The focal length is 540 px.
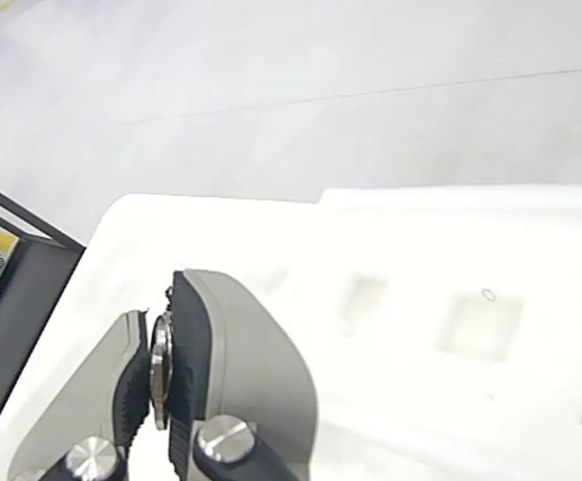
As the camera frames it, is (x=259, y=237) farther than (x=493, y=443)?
Yes

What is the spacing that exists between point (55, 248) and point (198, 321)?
1.26 metres

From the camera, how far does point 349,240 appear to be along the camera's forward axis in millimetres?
490

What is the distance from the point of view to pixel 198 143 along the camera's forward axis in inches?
73.18

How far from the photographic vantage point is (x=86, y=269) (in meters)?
0.76

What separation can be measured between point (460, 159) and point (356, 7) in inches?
28.82

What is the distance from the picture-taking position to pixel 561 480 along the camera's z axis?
0.32 m

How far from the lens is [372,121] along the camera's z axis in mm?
1484

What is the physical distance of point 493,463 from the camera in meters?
0.34

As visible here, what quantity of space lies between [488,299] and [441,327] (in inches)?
1.44

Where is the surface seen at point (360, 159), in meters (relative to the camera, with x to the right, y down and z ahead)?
(0.161, -0.200, 1.434)

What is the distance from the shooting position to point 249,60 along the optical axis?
1.94 meters

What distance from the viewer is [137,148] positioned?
6.795ft

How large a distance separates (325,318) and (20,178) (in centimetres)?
259.4

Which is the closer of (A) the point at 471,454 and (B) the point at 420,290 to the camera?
(A) the point at 471,454

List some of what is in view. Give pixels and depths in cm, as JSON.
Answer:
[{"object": "small silver key", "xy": [159, 365], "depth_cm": 10.7}]

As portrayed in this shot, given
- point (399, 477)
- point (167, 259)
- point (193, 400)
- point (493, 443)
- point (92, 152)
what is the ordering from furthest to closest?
point (92, 152)
point (167, 259)
point (399, 477)
point (493, 443)
point (193, 400)

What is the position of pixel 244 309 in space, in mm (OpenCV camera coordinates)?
(-10, 14, 107)
